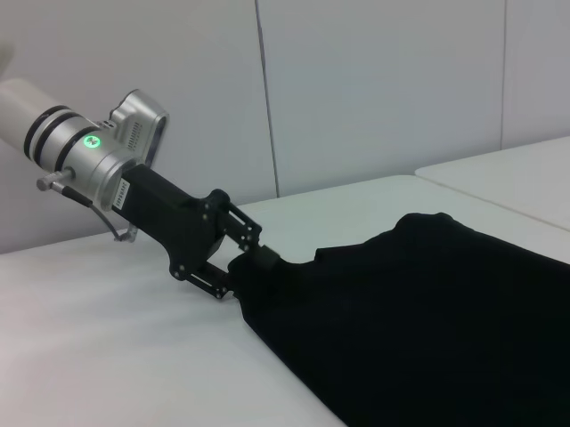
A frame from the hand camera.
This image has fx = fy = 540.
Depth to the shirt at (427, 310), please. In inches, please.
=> Approximately 16.6 in.
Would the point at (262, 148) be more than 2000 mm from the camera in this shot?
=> no
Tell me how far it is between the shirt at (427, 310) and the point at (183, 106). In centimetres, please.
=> roughly 43.6 cm
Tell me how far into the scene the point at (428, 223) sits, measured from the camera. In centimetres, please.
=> It's 57.3 cm away.
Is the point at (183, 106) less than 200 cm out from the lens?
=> yes
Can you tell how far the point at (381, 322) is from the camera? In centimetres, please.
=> About 41.2 cm from the camera.
